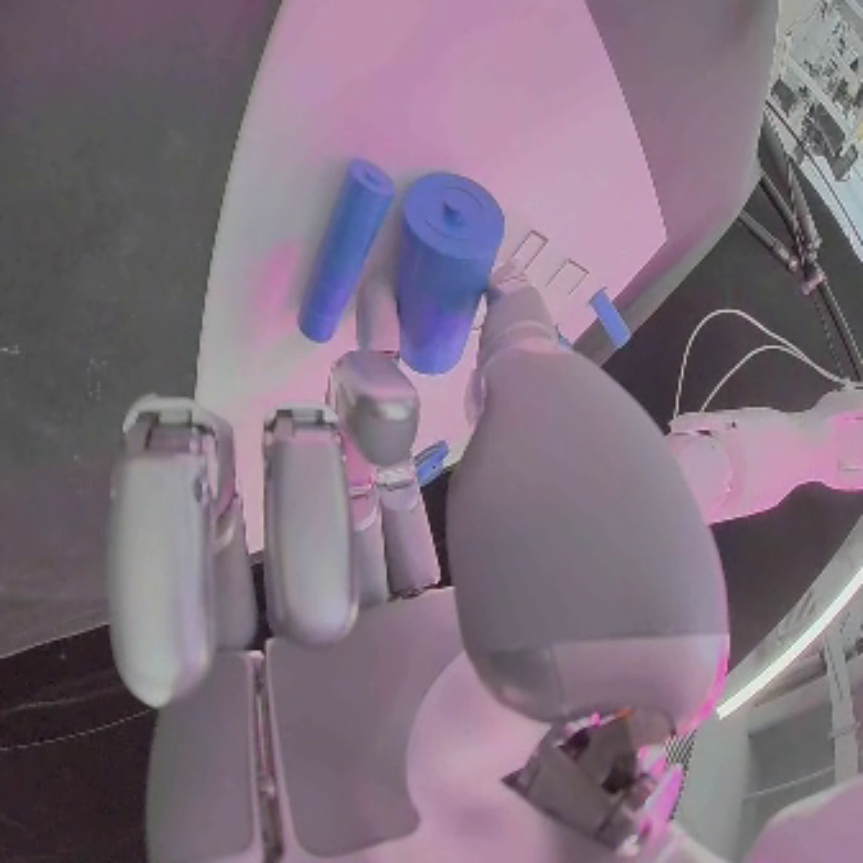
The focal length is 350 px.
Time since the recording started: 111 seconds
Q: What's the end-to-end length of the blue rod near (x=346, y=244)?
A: It's 2.0 in long.
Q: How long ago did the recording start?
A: 111 seconds ago
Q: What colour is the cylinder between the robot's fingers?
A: The cylinder is blue.
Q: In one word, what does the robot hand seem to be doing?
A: Grasping
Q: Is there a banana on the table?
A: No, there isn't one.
